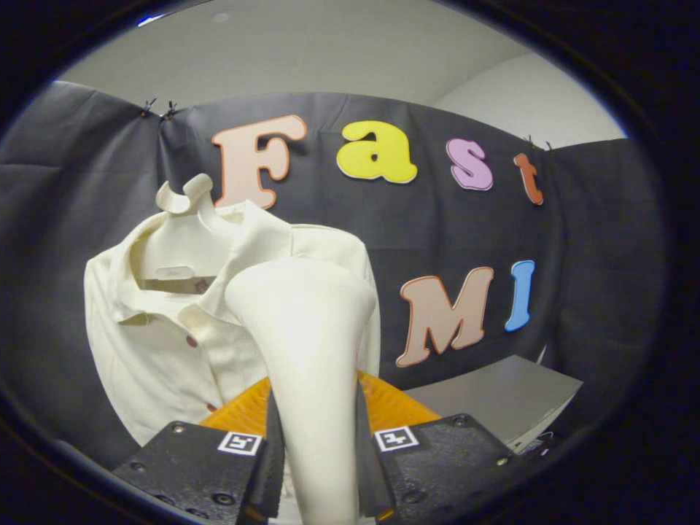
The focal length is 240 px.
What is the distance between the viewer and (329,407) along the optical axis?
0.283 ft

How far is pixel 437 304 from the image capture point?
1.994 ft

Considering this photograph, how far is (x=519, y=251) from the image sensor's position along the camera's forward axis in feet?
2.17

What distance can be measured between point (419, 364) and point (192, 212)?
69.1 centimetres

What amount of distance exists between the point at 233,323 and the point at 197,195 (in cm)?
16.4

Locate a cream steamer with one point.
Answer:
[308,342]

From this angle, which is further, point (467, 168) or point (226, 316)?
point (467, 168)

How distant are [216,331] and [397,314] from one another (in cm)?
47.9

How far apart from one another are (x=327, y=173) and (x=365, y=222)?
17.1 centimetres

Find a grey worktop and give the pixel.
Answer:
[506,394]

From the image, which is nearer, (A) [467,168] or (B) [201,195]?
(B) [201,195]

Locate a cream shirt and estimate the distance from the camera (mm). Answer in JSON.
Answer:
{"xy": [170, 342], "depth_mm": 180}

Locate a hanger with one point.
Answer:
(186, 201)

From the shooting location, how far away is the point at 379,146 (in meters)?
0.58

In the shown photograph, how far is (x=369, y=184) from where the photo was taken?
1.880 feet

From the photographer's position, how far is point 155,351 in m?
0.17

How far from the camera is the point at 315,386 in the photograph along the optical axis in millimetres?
93

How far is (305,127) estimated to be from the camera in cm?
54.4

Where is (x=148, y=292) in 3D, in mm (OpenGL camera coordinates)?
(-208, -34, -176)

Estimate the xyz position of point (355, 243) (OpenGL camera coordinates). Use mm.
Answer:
(6, 23, -253)
